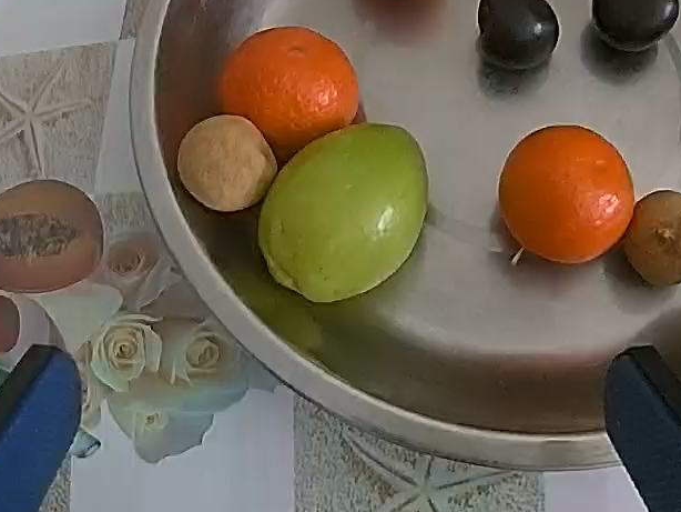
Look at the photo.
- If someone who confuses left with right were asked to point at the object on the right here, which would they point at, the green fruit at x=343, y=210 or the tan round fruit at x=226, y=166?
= the tan round fruit
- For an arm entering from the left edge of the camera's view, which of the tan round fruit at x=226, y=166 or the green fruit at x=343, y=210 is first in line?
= the tan round fruit
